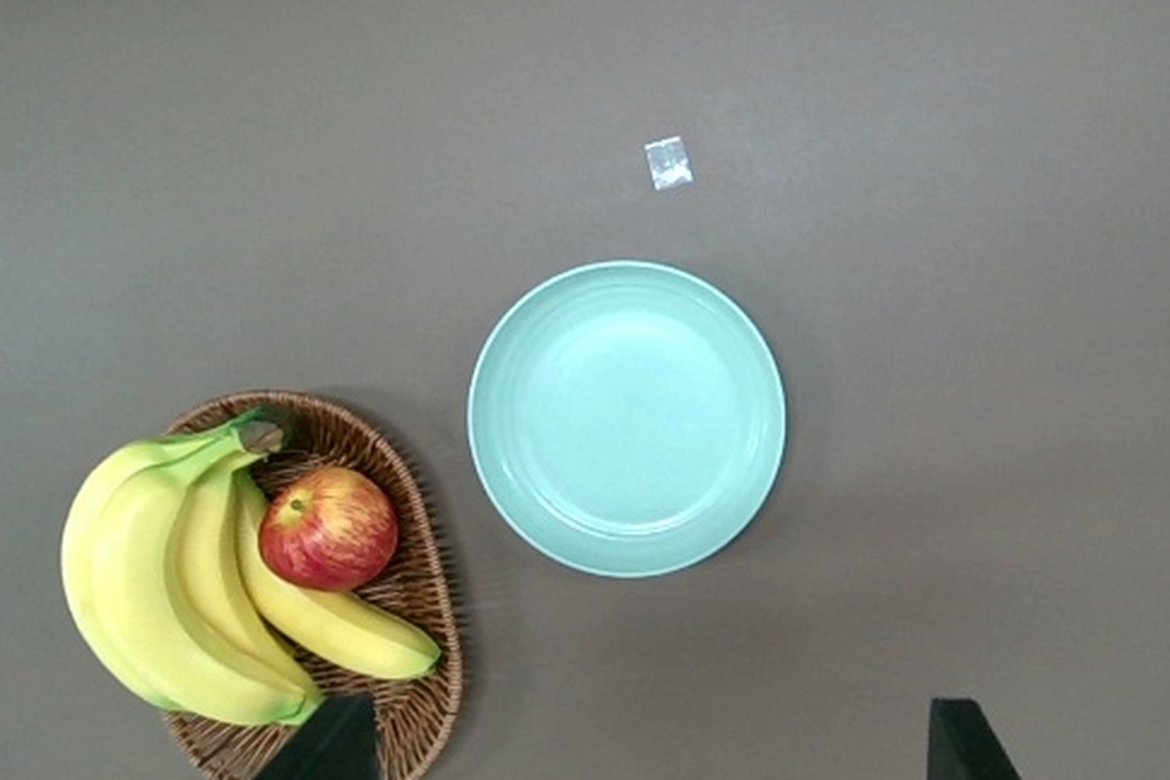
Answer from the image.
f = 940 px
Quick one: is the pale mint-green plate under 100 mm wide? No
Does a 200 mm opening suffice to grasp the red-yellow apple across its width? Yes
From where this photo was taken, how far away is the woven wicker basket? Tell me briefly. Around 608 mm.
